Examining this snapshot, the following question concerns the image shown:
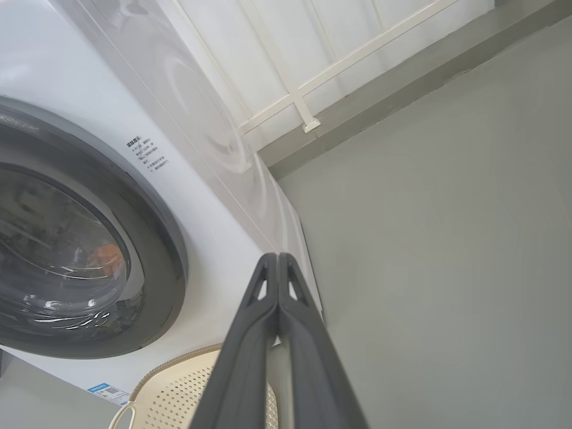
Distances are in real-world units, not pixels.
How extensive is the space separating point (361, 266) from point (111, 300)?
0.526 m

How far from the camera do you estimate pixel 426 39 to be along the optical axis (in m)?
1.283

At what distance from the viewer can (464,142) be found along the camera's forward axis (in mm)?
839

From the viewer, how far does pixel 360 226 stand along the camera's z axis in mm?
793

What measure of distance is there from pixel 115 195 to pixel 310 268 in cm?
49.5

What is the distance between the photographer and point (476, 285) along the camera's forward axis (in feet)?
1.710

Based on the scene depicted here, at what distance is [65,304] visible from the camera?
1.693 feet

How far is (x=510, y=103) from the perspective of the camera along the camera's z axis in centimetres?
85.6

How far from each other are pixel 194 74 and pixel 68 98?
1.155 ft

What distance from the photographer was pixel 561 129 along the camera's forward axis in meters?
0.689

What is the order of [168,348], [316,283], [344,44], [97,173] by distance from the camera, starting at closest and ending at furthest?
[97,173] < [168,348] < [316,283] < [344,44]

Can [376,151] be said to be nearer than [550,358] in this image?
No

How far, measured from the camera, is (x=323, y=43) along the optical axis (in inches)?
48.59

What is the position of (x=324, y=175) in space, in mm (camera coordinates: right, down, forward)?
(135, -142, 1100)

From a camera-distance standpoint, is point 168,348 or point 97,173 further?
point 168,348

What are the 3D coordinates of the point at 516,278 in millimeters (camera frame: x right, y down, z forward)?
(386, 107, 496)

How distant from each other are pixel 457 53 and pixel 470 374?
3.634 feet

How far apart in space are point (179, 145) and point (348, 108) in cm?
102.4

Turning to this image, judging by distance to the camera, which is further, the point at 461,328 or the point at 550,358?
the point at 461,328

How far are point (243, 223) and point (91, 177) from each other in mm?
212

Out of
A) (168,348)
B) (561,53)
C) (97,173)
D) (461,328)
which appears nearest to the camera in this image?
(97,173)

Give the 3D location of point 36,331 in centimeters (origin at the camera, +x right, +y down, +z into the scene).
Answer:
(-46.6, 21.7, 49.1)

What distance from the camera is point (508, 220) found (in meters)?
0.588
